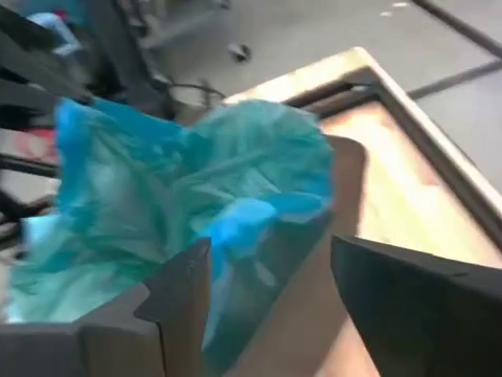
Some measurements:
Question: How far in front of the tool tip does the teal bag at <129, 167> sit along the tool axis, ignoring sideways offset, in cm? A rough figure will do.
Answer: Approx. 11 cm.

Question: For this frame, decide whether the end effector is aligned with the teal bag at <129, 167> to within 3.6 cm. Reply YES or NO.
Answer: NO

